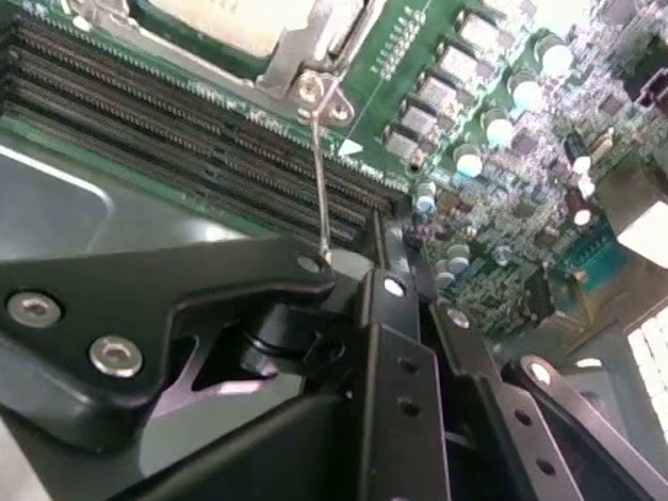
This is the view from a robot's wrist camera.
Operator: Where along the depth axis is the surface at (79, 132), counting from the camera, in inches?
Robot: 7.8
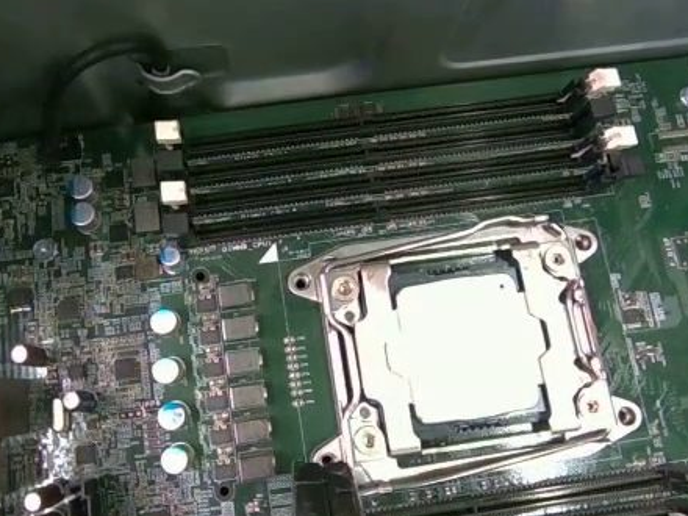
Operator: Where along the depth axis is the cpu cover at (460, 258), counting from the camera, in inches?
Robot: 8.0
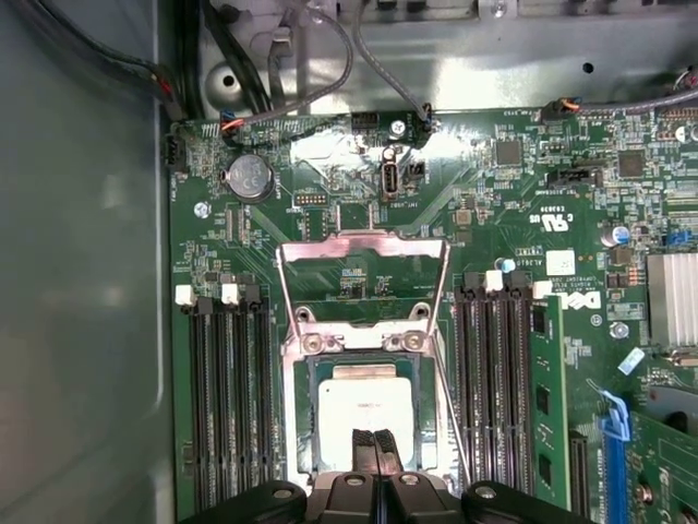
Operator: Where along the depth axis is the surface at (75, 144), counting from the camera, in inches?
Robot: 5.6
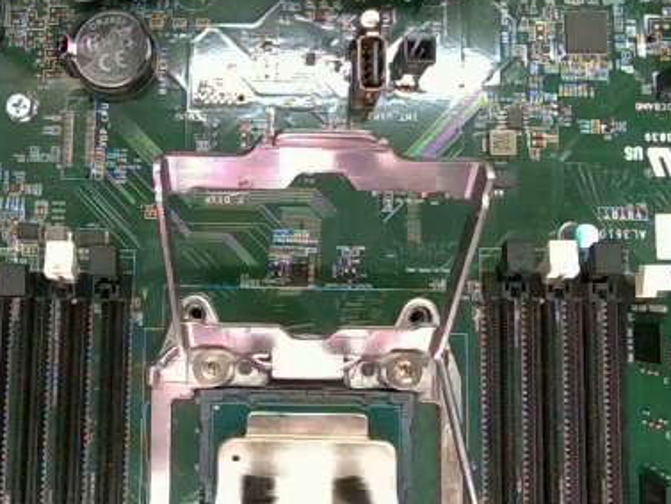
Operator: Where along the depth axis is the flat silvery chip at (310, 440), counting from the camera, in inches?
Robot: 6.6
